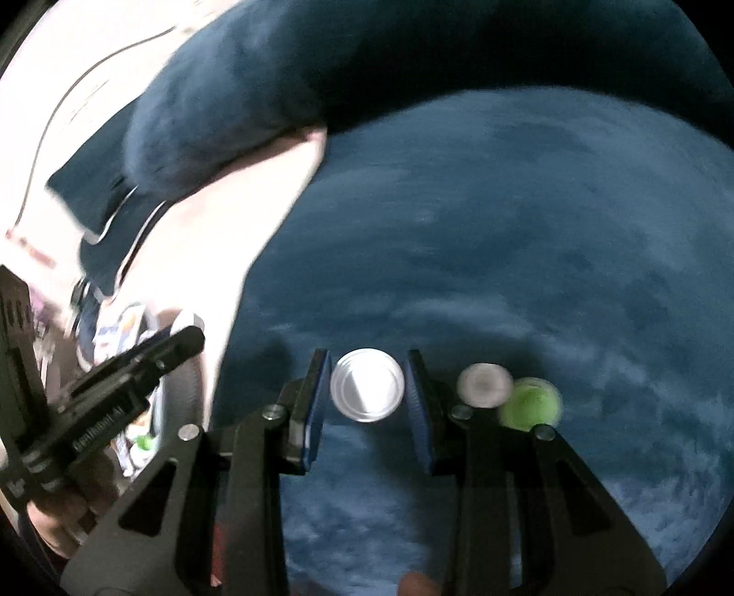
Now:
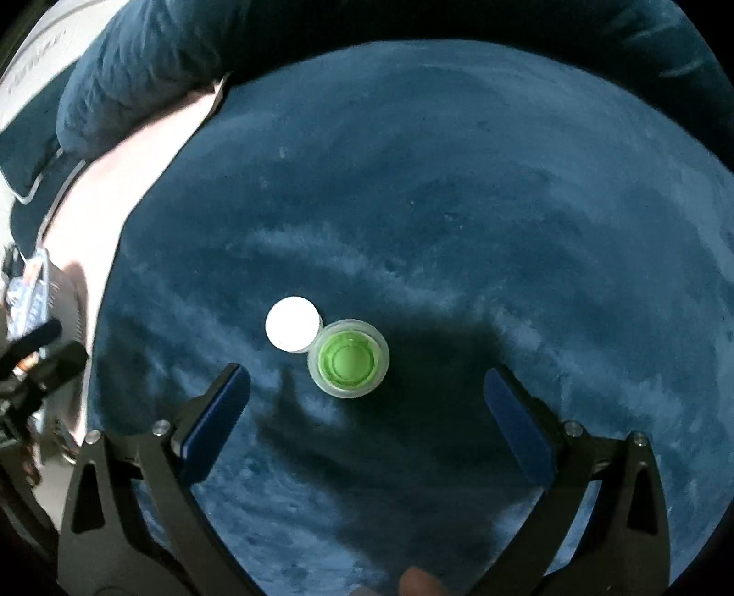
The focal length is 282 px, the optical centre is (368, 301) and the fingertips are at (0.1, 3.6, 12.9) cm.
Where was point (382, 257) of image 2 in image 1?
[539, 322]
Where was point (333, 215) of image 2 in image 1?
[495, 283]
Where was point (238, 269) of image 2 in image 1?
[410, 334]
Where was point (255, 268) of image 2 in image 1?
[429, 334]
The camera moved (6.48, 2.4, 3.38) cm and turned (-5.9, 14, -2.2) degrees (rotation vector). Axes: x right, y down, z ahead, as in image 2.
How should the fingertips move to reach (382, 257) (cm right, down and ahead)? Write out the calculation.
In image 1: (539, 322)
Lens distortion: too large to triangulate
Depth: about 15.6 cm
Right of the camera = (x - centre x) * depth / focal length = (382 - 368) * 15.6 / 282 = 0.8 cm
Down from the camera = (y - centre y) * depth / focal length = (257 - 301) * 15.6 / 282 = -2.4 cm
From the fingertips = (right, down, depth) - fingertips = (0.8, -2.4, 15.6) - (0.1, 3.6, 12.9) = (0.7, -6.0, 2.7) cm
Between the fingers? no
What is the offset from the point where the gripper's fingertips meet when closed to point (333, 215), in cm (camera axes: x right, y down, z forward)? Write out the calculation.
In image 1: (495, 283)
Lens distortion: too large to triangulate
Depth: about 17.0 cm
Right of the camera: about -2.2 cm
Down from the camera: about -5.4 cm
From the fingertips = (right, down, depth) - fingertips = (-2.2, -5.4, 17.0) - (0.1, 3.6, 12.9) = (-2.3, -9.0, 4.1) cm
Between the fingers? no
